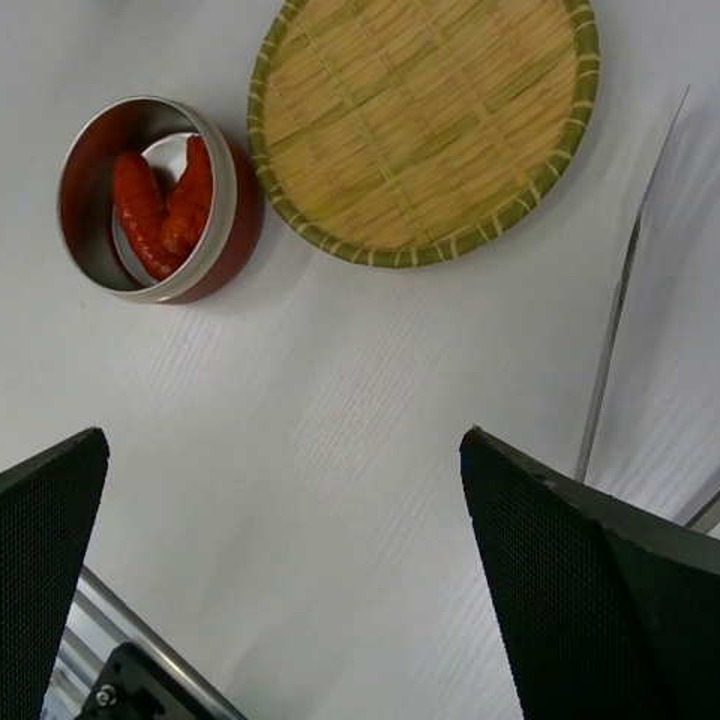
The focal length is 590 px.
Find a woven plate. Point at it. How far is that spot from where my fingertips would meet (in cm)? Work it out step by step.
Where the fingertips would meet: at (279, 445), depth ~ 14.9 cm
Woven plate: at (416, 123), depth ~ 31.0 cm
Forward = object depth - fingertip depth = 31.0 - 14.9 = 16.1 cm
Right of the fingertips ~ 6.9 cm
Down from the fingertips ~ -14.8 cm
Distance = sqrt(forward**2 + right**2 + down**2) = sqrt(16.1**2 + 6.9**2 + (-14.8)**2) = 22.9 cm
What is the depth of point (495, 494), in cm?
12.8
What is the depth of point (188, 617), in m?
0.379
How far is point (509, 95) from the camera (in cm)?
28.8
